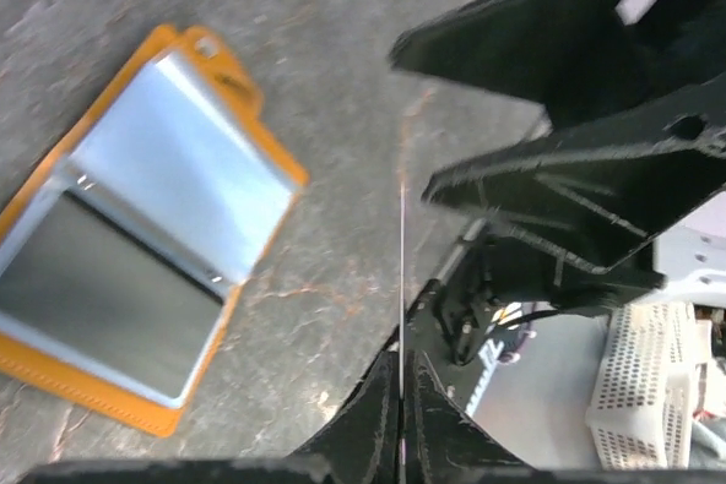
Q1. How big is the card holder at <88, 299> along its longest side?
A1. My estimate is 17.6cm.

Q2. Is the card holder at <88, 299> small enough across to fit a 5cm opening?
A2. No.

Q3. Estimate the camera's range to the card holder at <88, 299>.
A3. Roughly 20.8cm from the viewpoint.

